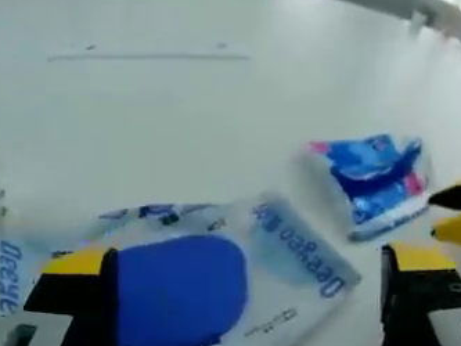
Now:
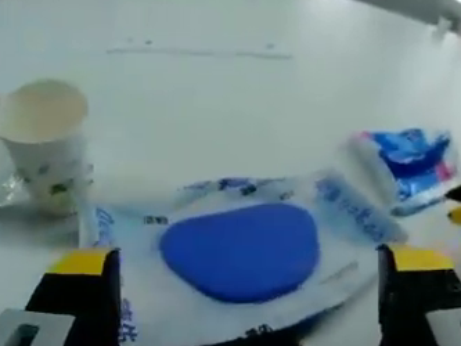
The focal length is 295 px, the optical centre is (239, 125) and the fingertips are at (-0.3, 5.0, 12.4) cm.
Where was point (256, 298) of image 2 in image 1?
out of view
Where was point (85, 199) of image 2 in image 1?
out of view
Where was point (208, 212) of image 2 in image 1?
[125, 245]
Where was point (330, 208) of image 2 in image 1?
[267, 240]
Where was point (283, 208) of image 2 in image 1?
[209, 241]
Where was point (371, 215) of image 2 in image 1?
[317, 249]
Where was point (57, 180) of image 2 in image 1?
out of view
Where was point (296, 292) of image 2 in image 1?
out of view
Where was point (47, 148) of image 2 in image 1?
out of view
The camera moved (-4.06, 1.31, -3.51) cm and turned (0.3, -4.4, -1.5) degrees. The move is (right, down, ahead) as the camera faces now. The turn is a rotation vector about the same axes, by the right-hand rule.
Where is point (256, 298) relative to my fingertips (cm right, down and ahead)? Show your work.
Match in image 1: out of view, so can't triangulate
Depth ≈ 14.8 cm
Right of the camera ≈ 1.0 cm
Down from the camera ≈ 9.9 cm
From the fingertips = (right, down, depth) - fingertips = (1.0, 9.9, 14.8) - (-0.3, 5.0, 12.4) = (1.3, 4.9, 2.4) cm
Is that point where the fingertips would close? no
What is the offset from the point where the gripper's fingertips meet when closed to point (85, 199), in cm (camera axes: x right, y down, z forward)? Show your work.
Match in image 1: out of view, so can't triangulate
Depth ≈ 19.2 cm
Right of the camera ≈ -11.5 cm
Down from the camera ≈ 5.5 cm
From the fingertips = (right, down, depth) - fingertips = (-11.5, 5.5, 19.2) - (-0.3, 5.0, 12.4) = (-11.2, 0.5, 6.8) cm
Is that point where the fingertips would close? no
